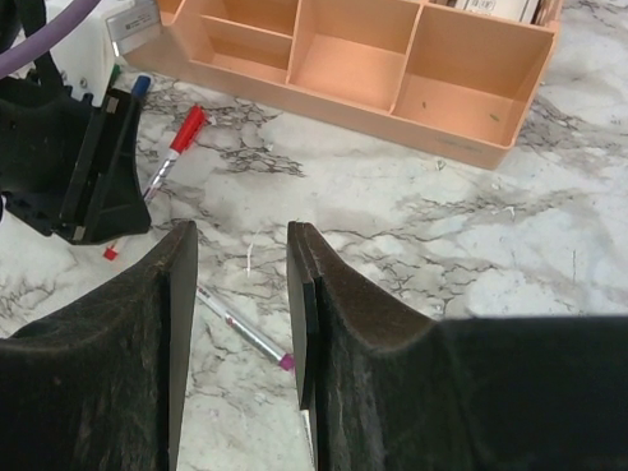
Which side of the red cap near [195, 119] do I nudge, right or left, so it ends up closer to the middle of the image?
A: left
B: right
A
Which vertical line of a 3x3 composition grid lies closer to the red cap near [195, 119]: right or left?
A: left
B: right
A
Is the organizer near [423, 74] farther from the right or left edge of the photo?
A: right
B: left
B
